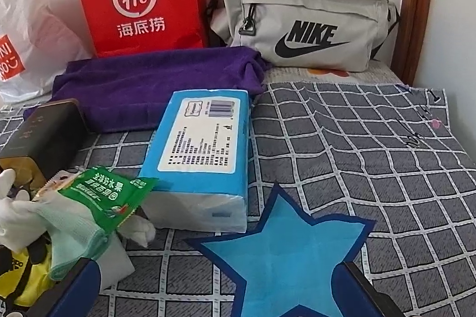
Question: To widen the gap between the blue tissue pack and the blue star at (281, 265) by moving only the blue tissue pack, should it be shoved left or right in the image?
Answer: left

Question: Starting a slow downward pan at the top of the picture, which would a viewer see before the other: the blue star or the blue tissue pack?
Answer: the blue tissue pack

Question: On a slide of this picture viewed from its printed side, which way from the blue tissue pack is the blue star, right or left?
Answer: right

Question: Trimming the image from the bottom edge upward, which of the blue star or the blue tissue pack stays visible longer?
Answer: the blue tissue pack

